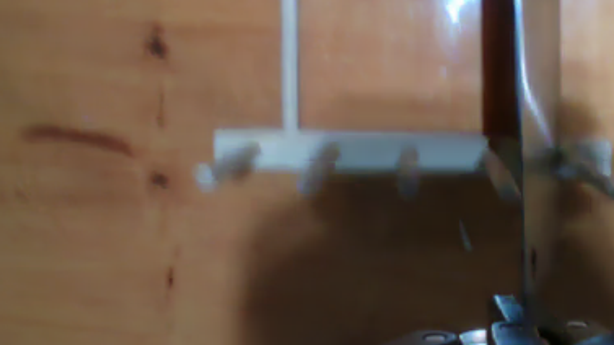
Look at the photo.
Find the rack. Give the pixel, then the depth in mm. Answer in JSON.
=> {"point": [347, 150], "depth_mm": 400}
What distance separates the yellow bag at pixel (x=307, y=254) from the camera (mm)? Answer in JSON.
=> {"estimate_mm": null}
What's the camera depth reading for point (x=381, y=300) (mm)? Answer in JSON.
=> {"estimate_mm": 424}
